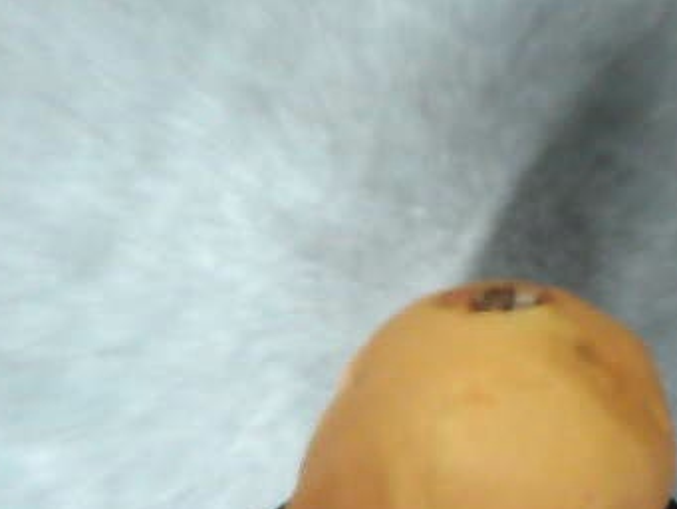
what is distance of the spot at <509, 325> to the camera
The camera is 9.6 cm from the spot at <509, 325>.
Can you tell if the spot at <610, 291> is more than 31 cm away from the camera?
No.
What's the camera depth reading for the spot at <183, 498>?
It's roughly 18.4 cm from the lens.
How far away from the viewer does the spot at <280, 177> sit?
Its depth is about 15.2 cm.
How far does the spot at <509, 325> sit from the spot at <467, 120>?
Just about 5.2 cm.
